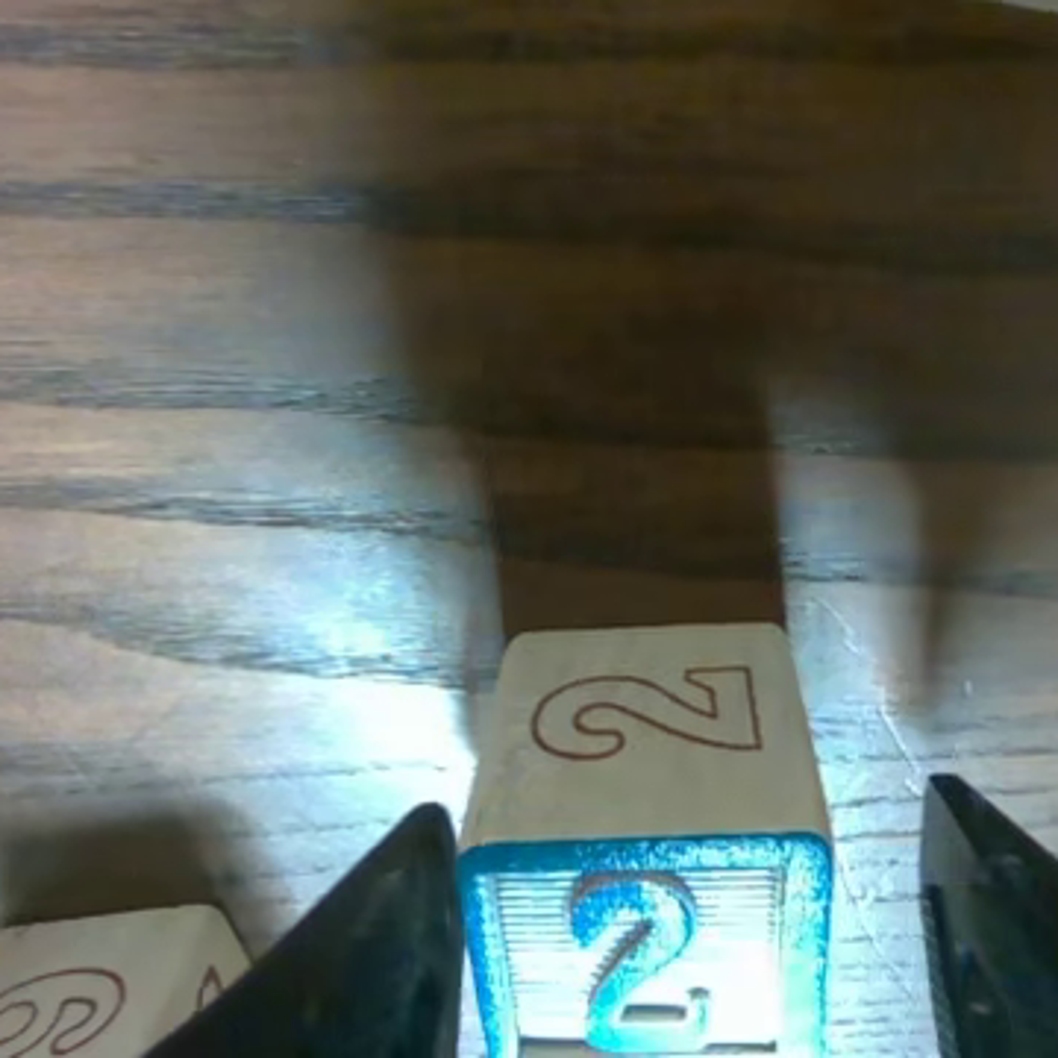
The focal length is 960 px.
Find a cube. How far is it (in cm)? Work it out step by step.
Location: (645, 865)
Endpoints: (462, 843), (829, 839)
Size in pixels = √((829 − 462)² + (843 − 839)²) = 367 px
True size ≈ 3.0 cm
Depth = focal length × true size / size in pixels = 960 × 3.0 / 367 = 7.8 cm
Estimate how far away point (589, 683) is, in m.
0.093
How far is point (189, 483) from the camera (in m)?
0.092
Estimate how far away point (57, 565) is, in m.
0.096
